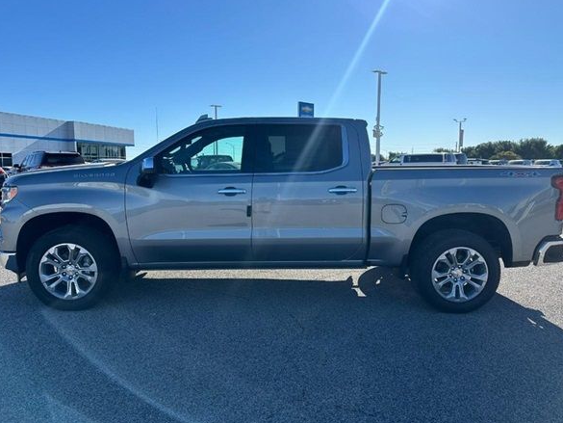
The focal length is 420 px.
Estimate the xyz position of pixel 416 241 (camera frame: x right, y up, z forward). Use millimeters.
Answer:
(1454, -321, 4563)

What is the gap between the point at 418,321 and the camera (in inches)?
166

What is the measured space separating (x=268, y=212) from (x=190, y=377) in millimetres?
1795

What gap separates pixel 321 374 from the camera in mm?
3182

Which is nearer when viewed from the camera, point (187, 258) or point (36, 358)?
point (36, 358)

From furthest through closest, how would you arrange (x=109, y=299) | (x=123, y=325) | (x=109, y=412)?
(x=109, y=299) > (x=123, y=325) > (x=109, y=412)

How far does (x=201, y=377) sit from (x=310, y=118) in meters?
2.79

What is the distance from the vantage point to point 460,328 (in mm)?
4055

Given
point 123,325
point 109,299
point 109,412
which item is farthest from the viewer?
point 109,299

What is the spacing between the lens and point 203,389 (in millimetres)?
2958

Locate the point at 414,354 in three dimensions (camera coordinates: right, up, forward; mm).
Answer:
(1098, -1178, 3513)

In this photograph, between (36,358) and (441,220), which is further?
(441,220)

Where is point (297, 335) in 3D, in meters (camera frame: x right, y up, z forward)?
(0.15, -1.13, 3.84)

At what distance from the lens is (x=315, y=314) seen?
14.3 ft

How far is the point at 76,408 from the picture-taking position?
8.93ft

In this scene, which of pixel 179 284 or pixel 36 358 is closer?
pixel 36 358

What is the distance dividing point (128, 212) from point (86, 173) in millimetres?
606

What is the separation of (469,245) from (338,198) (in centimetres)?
142

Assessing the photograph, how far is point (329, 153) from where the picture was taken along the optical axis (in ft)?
14.5

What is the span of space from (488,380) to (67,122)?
5223 cm

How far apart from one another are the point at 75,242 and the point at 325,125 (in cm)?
290

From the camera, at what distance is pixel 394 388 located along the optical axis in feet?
9.86

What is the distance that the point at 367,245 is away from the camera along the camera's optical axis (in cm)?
443
